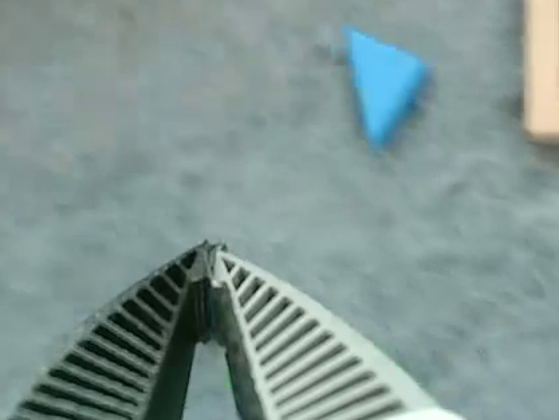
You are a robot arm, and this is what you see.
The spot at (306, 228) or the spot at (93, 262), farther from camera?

the spot at (93, 262)

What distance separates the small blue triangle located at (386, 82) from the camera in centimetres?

20.4 centimeters

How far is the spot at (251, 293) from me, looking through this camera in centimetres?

11.3 centimeters

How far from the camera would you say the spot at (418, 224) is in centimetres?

19.7 centimeters

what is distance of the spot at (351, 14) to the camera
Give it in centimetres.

22.7 centimeters

